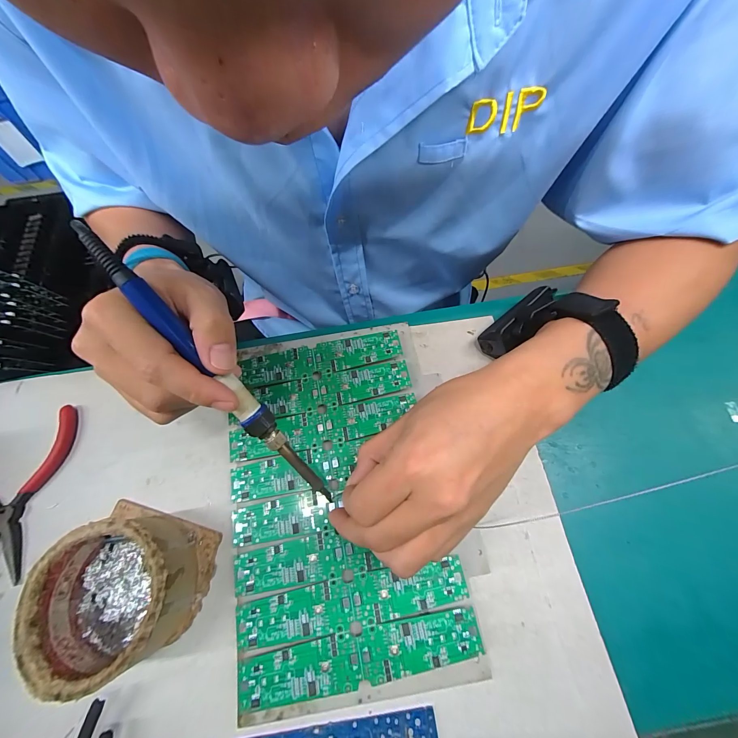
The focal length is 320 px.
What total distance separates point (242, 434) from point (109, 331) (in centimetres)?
11.5

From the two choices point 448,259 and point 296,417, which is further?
point 448,259

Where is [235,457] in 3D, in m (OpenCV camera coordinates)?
(-0.102, 0.068, 0.244)

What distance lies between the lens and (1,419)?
0.882 feet

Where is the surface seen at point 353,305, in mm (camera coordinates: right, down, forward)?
(-20, -78, 389)

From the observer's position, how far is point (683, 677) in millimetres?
190

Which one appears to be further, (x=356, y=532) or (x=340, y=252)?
(x=340, y=252)

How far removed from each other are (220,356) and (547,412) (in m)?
0.20

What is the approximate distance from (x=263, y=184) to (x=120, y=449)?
0.24 metres

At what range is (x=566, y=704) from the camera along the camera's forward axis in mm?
189

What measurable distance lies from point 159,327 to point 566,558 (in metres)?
0.30

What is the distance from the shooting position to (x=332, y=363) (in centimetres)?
27.0

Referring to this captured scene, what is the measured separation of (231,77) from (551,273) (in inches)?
50.90

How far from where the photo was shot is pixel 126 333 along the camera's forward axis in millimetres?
167

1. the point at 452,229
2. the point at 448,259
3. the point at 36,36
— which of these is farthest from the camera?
the point at 448,259

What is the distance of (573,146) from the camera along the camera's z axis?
210mm

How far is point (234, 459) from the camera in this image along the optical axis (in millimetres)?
243

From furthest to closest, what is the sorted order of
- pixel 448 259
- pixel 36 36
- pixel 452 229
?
pixel 448 259 > pixel 452 229 > pixel 36 36

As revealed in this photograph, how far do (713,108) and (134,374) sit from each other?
36.4 centimetres

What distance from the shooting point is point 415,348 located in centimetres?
28.2

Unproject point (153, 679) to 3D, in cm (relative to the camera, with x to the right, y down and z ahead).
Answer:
(-13.6, 19.7, 20.1)

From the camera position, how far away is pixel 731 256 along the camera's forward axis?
0.22 meters

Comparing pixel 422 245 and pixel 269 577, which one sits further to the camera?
pixel 422 245
